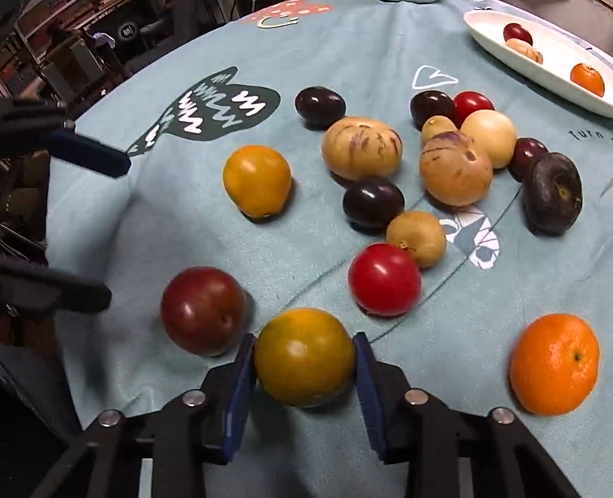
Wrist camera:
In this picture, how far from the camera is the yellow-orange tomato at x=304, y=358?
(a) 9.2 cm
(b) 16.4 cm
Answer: a
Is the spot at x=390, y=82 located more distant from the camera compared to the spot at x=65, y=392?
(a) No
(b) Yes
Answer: b
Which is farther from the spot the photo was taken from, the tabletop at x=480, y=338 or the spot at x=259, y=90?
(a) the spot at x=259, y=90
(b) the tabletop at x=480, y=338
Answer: a
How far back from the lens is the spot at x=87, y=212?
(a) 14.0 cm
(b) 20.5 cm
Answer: b
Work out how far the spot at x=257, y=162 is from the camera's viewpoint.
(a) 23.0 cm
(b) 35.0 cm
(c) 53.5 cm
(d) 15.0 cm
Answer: d
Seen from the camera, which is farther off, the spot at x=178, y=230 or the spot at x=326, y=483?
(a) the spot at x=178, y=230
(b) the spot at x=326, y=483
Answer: a
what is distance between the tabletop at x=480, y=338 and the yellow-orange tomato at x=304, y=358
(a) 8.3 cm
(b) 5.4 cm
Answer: a
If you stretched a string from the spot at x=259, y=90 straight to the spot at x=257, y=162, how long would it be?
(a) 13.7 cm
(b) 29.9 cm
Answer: a
